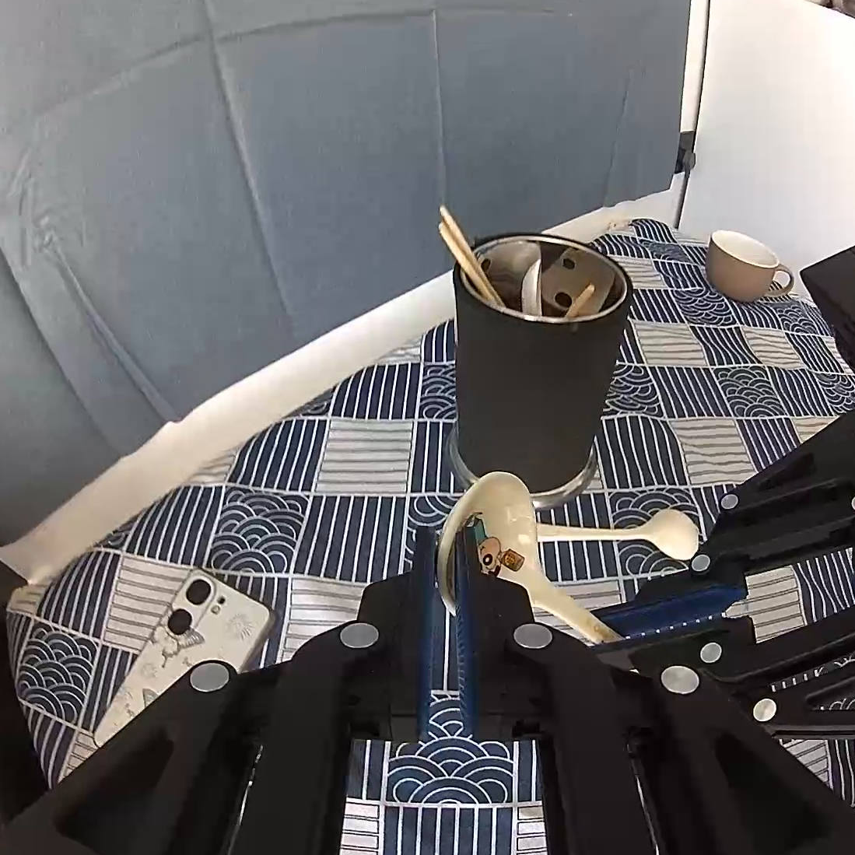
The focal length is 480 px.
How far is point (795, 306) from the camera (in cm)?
51.7
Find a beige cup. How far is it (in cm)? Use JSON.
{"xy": [742, 266], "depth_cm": 48.1}
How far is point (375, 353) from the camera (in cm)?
50.0
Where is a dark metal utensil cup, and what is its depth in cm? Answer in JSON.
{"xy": [530, 378], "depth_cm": 26.1}
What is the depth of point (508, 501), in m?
0.14
